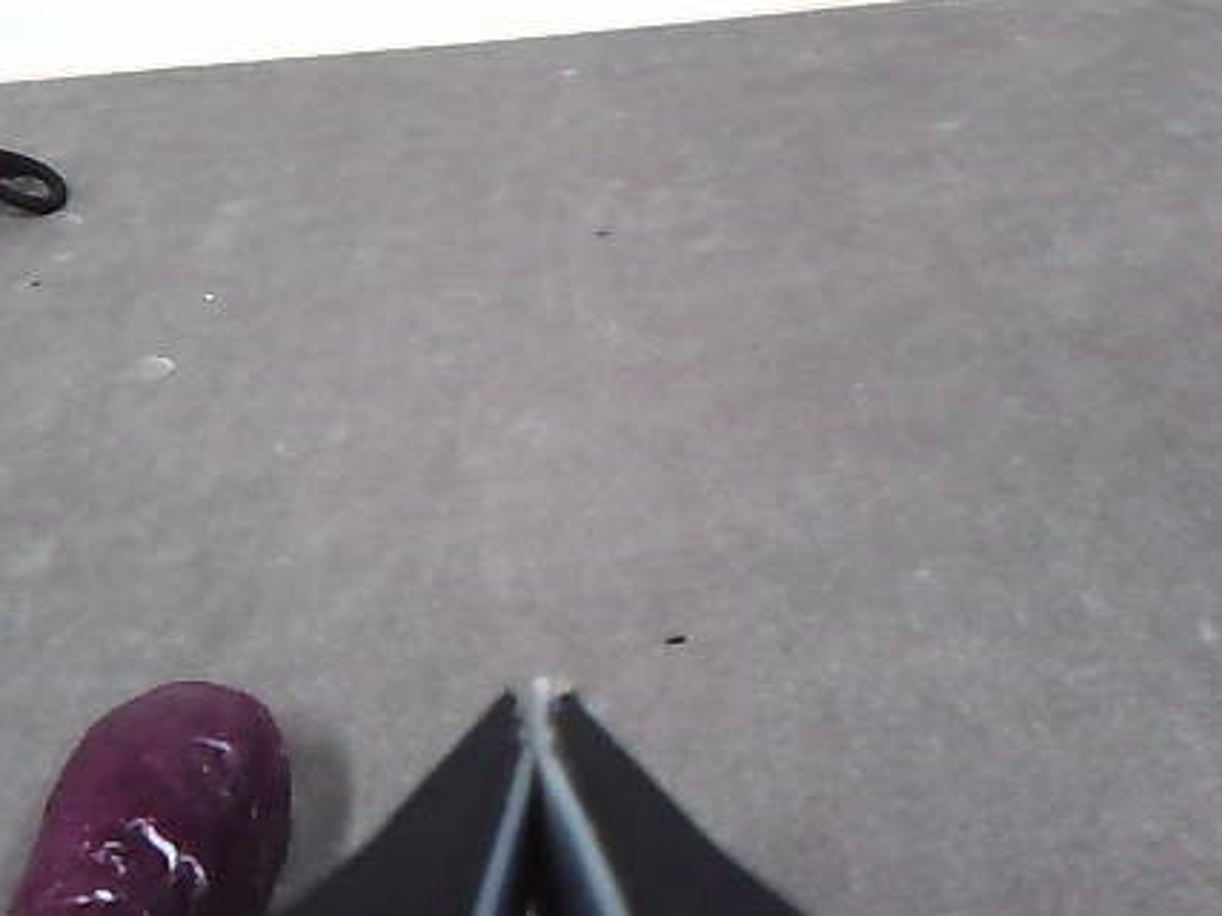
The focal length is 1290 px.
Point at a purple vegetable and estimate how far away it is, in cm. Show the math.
Location: (164, 825)
Endpoints: (49, 800), (271, 885)
Apparent span = √((271 - 49)² + (885 - 800)²) = 238 px
Real span ≈ 4.2 cm
Distance from the camera = focal length × real span / apparent span = 1290 × 4.2 / 238 = 22.8 cm
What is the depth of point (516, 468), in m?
0.378
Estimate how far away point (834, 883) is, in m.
0.252
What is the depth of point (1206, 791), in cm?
26.5
